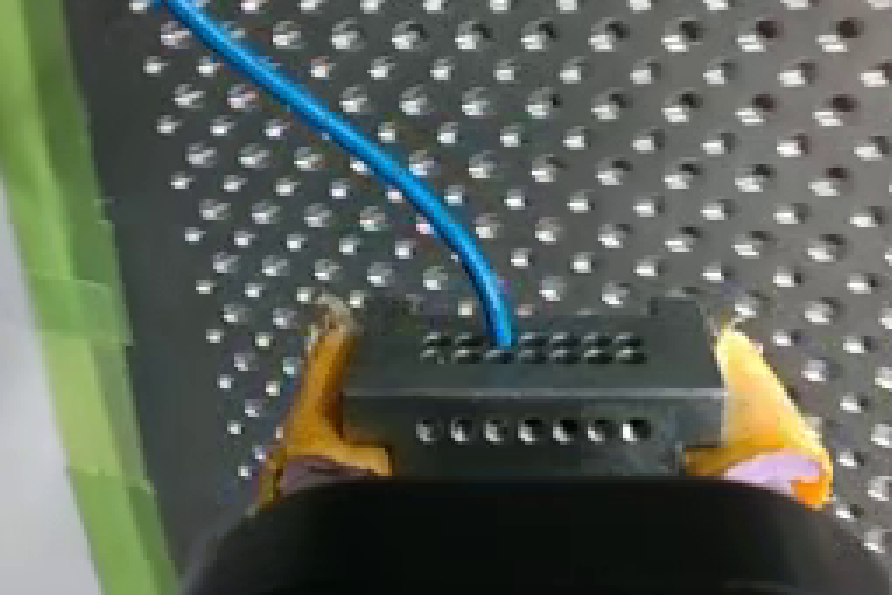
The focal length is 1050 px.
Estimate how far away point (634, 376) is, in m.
0.113
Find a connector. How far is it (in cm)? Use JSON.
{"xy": [533, 362], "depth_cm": 11.9}
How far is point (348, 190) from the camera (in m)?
0.342
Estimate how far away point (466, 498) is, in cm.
8.7
